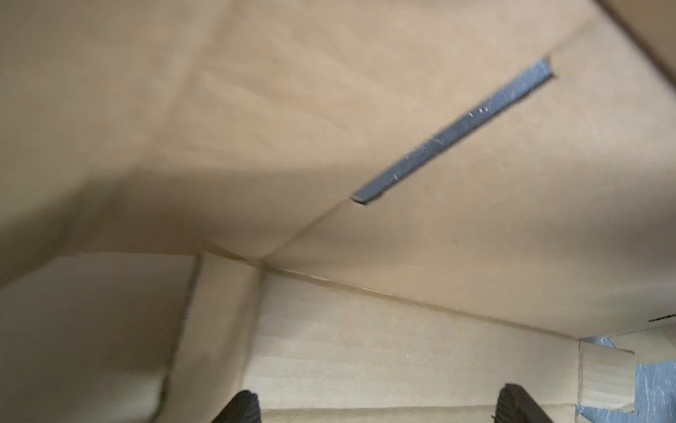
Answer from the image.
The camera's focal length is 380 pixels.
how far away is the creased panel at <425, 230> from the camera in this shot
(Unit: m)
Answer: Approx. 0.119 m
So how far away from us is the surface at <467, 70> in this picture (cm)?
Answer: Approx. 6.1 cm
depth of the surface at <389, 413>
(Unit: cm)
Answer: Approx. 17.4 cm
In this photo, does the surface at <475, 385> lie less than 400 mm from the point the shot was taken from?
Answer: Yes
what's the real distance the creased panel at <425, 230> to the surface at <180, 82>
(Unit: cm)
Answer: Approx. 8.2 cm
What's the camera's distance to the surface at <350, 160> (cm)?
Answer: Approx. 8.4 cm
